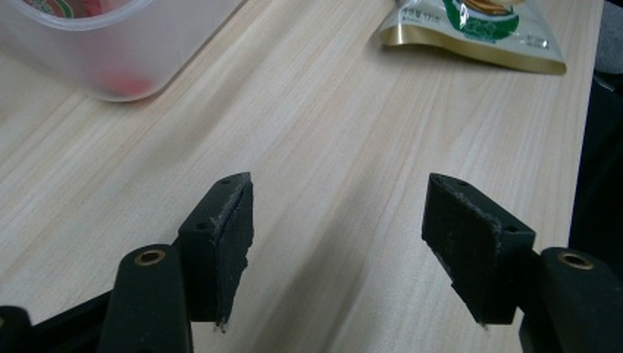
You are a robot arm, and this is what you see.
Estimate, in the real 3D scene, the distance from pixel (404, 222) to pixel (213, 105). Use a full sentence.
Going straight from pixel (404, 222) to pixel (213, 105) covers 10.1 centimetres.

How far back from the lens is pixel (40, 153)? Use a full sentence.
The camera's distance to pixel (40, 153) comes out to 12.5 centimetres.

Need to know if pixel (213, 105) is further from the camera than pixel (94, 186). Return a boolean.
true

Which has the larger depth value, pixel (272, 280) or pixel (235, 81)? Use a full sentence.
Comparing pixel (272, 280) with pixel (235, 81), the object at greater depth is pixel (235, 81).

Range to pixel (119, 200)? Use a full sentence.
Measured from the camera, pixel (119, 200) is 12.4 centimetres away.

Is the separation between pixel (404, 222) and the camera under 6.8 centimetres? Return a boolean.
false

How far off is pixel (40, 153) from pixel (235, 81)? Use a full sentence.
Taking depth into account, pixel (235, 81) and pixel (40, 153) are 8.5 centimetres apart.

